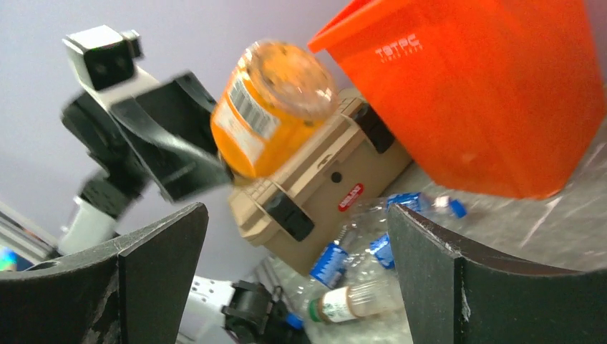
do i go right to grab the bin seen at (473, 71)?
yes

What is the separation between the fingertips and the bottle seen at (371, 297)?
397 millimetres.

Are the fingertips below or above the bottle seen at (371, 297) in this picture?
Above.

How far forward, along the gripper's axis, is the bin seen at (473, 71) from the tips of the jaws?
Approx. 242 millimetres.

